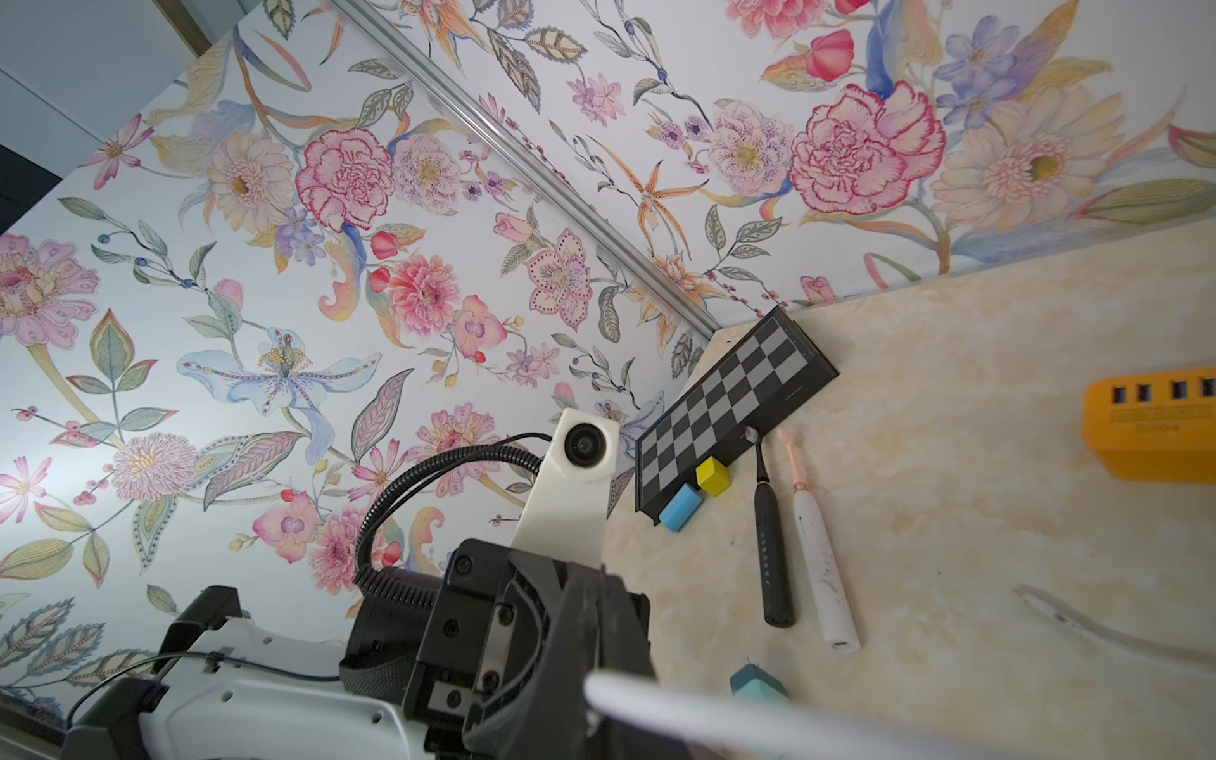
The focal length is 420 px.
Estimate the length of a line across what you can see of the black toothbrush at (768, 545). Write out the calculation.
Physical size: about 21.0 cm
Edge pixels: (750, 427), (781, 627)
Size in the image = sqrt((781 - 750)^2 + (627 - 427)^2) = 202 px
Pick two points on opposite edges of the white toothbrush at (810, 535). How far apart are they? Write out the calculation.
Physical size: about 22.1 cm
Edge pixels: (779, 429), (845, 652)
Size in the image = sqrt((845 - 779)^2 + (652 - 429)^2) = 233 px
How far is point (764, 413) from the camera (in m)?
0.520
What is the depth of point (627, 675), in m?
0.068
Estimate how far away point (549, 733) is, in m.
0.059
